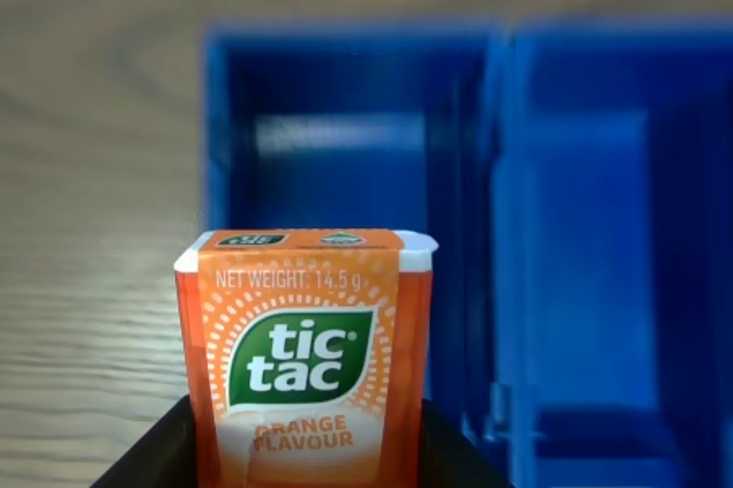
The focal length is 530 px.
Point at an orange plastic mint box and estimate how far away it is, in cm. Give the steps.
Location: (305, 300)
Endpoints: (188, 378), (422, 378)
Size in the image = 422 − 188 = 234 px
Real size ≈ 3.5 cm
Distance = focal length × real size / size in the image = 530 × 3.5 / 234 = 7.9 cm
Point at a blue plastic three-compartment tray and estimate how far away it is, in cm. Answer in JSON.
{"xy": [597, 153], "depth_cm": 24.8}
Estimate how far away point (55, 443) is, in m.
0.244
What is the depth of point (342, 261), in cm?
7.5
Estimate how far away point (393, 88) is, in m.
0.215
